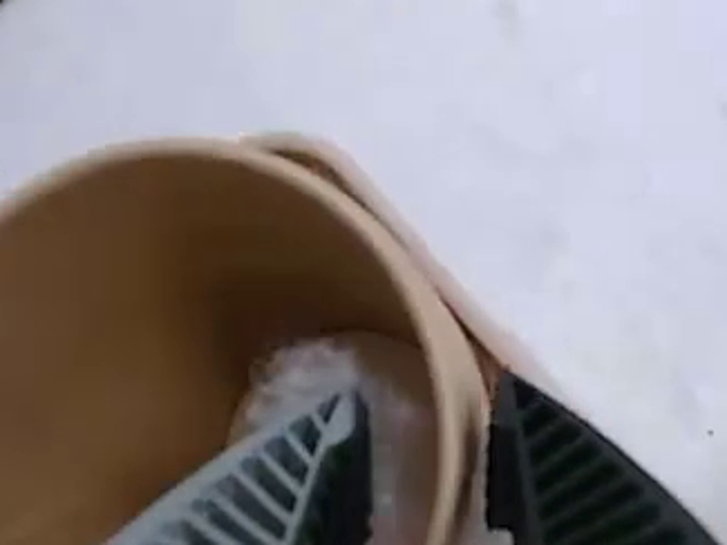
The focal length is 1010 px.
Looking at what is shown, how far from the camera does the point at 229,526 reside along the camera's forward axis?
10.8 centimetres

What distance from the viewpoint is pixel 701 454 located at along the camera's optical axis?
25.9cm

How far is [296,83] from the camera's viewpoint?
0.965ft

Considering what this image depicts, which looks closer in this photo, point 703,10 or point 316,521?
point 316,521

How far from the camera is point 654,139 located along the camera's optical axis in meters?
0.268

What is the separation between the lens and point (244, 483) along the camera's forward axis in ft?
0.373

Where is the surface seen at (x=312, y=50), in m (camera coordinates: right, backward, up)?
(-0.015, -0.294, 0.065)

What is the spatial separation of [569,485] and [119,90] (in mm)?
232

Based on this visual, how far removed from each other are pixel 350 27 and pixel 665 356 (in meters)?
0.127

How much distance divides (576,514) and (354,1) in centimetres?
21.2

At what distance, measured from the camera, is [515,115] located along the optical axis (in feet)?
0.912

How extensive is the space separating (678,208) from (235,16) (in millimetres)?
140

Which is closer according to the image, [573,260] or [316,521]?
[316,521]

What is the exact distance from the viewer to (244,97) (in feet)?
0.978

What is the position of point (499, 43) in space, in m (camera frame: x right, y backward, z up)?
(0.038, -0.281, 0.064)

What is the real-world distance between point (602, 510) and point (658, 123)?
0.591ft

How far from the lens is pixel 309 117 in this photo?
0.292m

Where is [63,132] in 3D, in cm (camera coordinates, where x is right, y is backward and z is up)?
(-9.2, -31.4, 4.3)

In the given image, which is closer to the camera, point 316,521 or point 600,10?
point 316,521

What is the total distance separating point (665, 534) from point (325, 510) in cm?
3.7

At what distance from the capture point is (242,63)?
0.980ft
